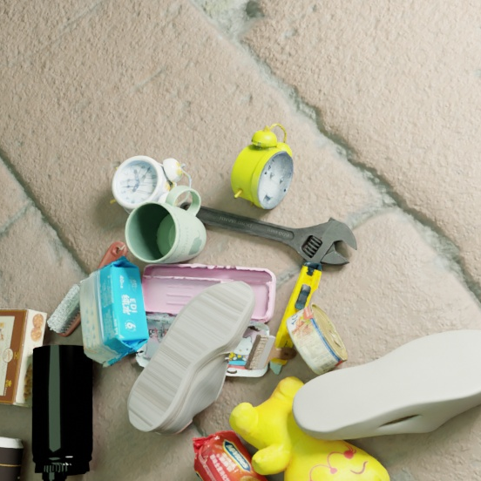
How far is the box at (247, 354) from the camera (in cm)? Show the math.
Opposite edges: (143, 301), (275, 301)
Physical size parallel to the image plane ≈ 18.3 cm
Apparent size = 275 − 143 = 132 px
Focal length ≈ 800 px
Distance = focal length × physical size / apparent size = 800 × 18.3 / 132 = 110.9 cm
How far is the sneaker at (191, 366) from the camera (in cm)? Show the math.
Opposite edges: (244, 282), (147, 432)
Physical size parallel to the image plane ≈ 23.8 cm
Apparent size = √((244 − 147)² + (432 − 282)²) = 179 px
Distance = focal length × physical size / apparent size = 800 × 23.8 / 179 = 106.4 cm
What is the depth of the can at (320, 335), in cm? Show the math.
Opposite edges: (297, 312), (334, 369)
Physical size parallel to the image plane ≈ 8.7 cm
Apparent size = √((334 − 297)² + (369 − 312)²) = 68 px
Distance = focal length × physical size / apparent size = 800 × 8.7 / 68 = 102.4 cm
